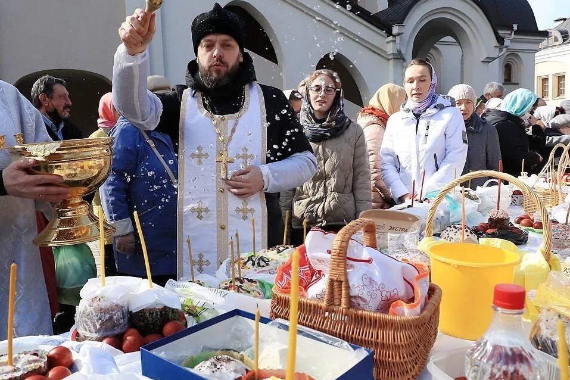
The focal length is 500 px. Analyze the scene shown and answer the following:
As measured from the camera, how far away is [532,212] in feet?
9.54

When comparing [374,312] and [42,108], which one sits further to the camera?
[42,108]

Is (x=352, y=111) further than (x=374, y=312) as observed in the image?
Yes

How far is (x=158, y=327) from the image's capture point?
1.47 meters

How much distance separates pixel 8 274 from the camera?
6.97 feet

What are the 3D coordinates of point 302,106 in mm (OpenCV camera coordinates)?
(139, -641, 3841)

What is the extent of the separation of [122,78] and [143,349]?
1480 millimetres

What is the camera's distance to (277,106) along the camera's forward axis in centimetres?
286

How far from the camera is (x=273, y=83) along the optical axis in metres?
11.6

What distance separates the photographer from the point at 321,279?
4.61ft

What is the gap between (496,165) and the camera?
490cm

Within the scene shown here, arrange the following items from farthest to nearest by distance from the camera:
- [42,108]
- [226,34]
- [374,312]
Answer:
[42,108] > [226,34] > [374,312]

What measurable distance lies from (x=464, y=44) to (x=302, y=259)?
13932mm

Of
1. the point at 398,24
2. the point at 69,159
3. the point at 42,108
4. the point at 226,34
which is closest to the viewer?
the point at 69,159

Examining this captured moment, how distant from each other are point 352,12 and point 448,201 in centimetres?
893

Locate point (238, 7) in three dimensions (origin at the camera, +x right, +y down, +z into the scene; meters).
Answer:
(-1.01, -3.98, 10.81)

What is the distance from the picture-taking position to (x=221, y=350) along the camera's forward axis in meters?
1.31

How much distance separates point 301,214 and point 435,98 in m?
1.43

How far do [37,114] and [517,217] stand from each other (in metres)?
2.60

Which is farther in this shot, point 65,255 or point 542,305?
point 65,255

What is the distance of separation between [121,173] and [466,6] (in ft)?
41.8

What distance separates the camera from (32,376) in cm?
112

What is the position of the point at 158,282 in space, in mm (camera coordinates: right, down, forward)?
(-695, 502, 2801)
